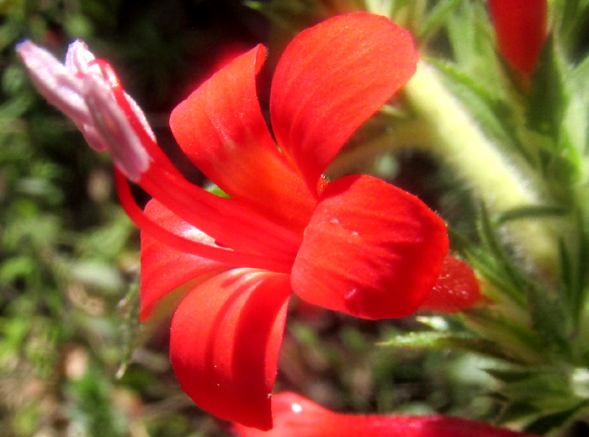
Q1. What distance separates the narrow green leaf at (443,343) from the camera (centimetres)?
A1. Roughly 5.4cm from the viewpoint.

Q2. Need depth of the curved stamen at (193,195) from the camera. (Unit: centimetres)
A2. Looks like 4.7cm.

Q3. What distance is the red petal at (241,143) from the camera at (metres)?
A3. Roughly 0.049m.

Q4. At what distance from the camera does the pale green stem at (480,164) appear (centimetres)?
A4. I'd say 6.6cm.

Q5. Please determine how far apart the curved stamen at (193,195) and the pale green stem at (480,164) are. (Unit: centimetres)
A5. Somewhere around 2.6cm.

